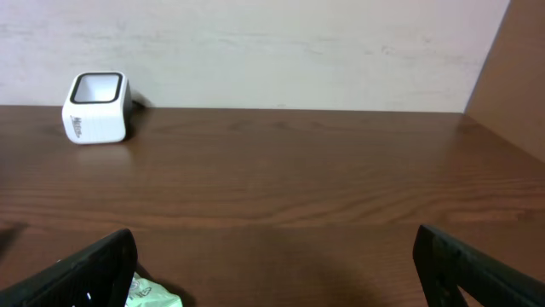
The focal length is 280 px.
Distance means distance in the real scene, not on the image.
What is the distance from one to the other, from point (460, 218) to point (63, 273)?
40.8 cm

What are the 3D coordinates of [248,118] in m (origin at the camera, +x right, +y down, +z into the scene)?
(-0.045, -0.069, 0.564)

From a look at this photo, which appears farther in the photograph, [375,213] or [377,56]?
[377,56]

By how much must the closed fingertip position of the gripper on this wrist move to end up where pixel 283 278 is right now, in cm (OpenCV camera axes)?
(1.3, 8.6, 17.0)

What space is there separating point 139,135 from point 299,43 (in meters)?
0.35

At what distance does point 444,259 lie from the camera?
0.08 meters

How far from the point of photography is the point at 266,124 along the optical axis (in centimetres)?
54.2

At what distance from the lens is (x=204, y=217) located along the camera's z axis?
327 millimetres

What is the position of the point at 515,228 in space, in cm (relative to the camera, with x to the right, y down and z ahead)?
(30.1, 9.4, 33.6)

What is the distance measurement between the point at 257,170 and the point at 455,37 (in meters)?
0.50

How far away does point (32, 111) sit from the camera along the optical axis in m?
0.54

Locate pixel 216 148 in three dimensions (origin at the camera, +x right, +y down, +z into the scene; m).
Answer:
(-0.088, -0.005, 0.458)

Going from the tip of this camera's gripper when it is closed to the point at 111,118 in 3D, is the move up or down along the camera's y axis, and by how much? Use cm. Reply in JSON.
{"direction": "up", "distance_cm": 8.7}

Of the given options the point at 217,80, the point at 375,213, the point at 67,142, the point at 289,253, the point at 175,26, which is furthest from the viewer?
the point at 217,80

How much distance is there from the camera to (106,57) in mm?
531

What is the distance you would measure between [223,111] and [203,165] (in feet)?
0.65

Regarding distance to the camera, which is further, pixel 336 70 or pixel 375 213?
pixel 336 70

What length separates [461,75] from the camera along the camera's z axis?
604 mm

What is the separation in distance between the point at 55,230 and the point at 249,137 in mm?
300

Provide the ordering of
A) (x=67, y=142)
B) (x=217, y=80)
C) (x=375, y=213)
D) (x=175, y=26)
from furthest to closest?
(x=217, y=80) > (x=175, y=26) > (x=67, y=142) > (x=375, y=213)

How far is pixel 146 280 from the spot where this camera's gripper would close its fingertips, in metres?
0.19

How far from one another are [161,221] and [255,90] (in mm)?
355

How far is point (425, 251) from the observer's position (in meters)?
0.09

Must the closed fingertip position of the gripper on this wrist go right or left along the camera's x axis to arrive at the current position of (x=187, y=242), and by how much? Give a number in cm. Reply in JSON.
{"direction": "left", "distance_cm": 8.8}

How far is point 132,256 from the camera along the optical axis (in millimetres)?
91

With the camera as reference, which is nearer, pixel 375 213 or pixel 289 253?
pixel 289 253

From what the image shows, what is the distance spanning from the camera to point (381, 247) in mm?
300
